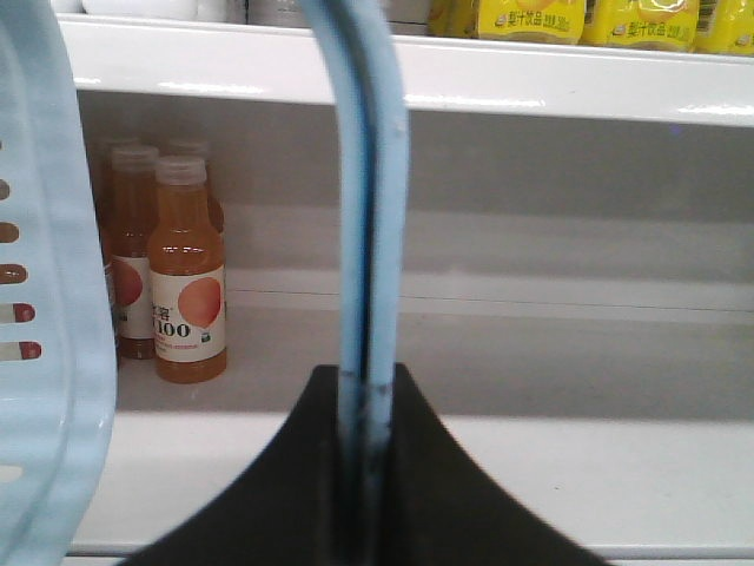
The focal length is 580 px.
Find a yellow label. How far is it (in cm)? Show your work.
Pixel: (661, 24)
Edge pixels: (584, 25), (695, 25)
Apparent size = 695 − 584 = 111 px
True size ≈ 6.8 cm
Depth = focal length × true size ÷ apparent size = 580 × 6.8 ÷ 111 = 35.5 cm
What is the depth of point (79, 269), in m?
0.23
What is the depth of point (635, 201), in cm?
64.7
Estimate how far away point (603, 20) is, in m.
0.35
